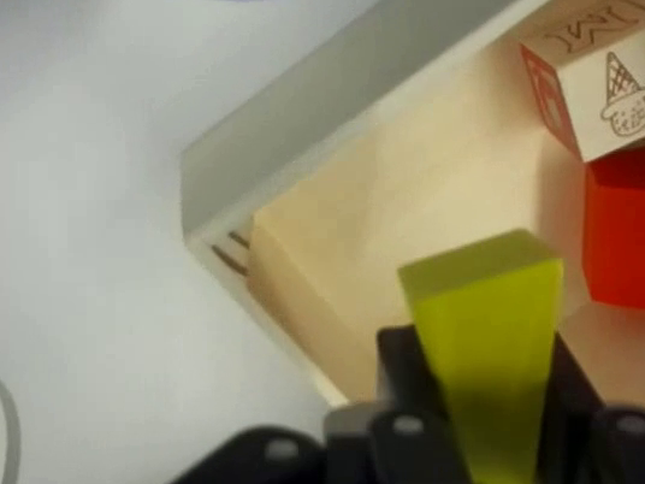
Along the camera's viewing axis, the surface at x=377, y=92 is 203 millimetres out.
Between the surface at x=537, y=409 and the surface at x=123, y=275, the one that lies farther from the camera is the surface at x=123, y=275.
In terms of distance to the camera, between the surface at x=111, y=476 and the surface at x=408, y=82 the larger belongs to the surface at x=111, y=476.
